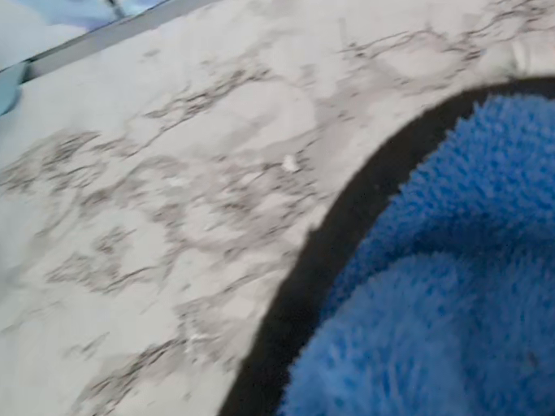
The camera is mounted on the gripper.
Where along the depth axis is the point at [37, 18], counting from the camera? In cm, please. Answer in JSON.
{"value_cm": 53.6}
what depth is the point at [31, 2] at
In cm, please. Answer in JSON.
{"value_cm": 52.1}
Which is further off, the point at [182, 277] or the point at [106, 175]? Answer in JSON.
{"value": "point at [106, 175]"}
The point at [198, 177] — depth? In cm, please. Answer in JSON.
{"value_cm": 39.9}
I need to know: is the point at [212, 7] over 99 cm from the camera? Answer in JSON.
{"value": false}
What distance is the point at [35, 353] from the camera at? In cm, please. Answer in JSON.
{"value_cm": 42.6}
